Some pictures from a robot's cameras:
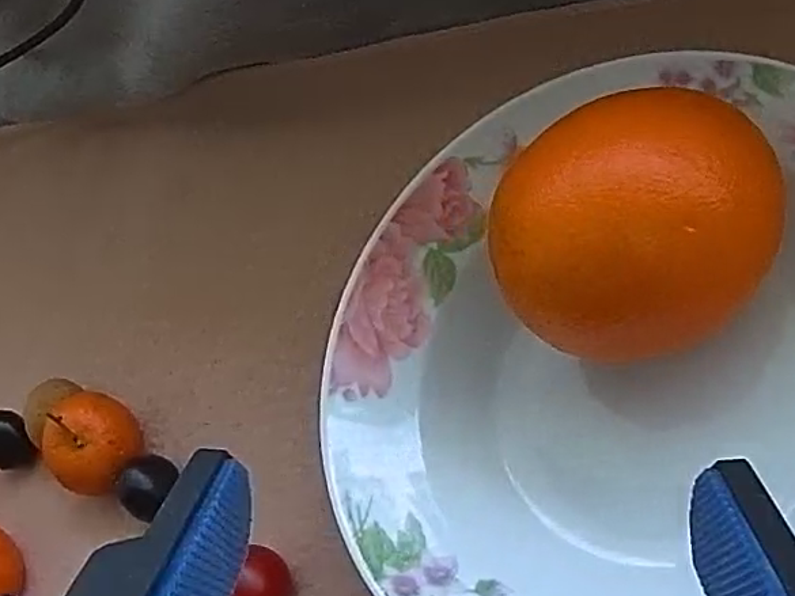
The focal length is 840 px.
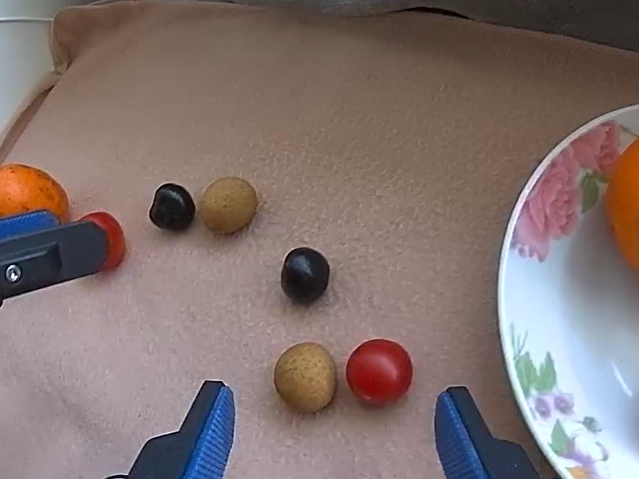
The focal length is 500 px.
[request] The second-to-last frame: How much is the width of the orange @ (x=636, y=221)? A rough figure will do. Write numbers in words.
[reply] seventy-five millimetres
